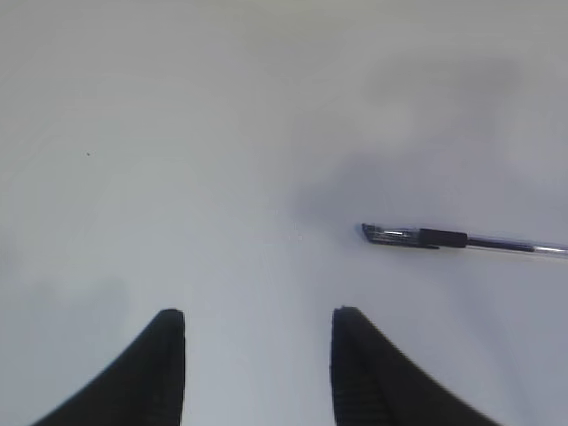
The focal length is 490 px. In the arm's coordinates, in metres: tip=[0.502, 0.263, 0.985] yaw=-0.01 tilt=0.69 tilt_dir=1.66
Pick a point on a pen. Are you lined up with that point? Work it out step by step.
Pen: pixel (458, 241)
Spot straight below the gripper: (278, 364)
Error right in the picture ≈ 0.121 m
Error up in the picture ≈ 0.081 m
Picture right, in the arm's axes = (cos(yaw), sin(yaw)) = (cos(-0.01), sin(-0.01)) = (1.000, -0.010)
Picture up, in the arm's axes = (-sin(yaw), cos(yaw)) = (0.010, 1.000)
Move = error right * picture right + error up * picture up = 0.121 * (1.000, -0.010) + 0.081 * (0.010, 1.000) = (0.122, 0.080) m
New position = tip + move = (0.502, 0.263) + (0.122, 0.080) = (0.624, 0.343) m
Distance to move = sqrt(0.122^2 + 0.080^2) = 0.146 m
Lined up (within 0.02 m)? 0.146 >= 0.02, so no
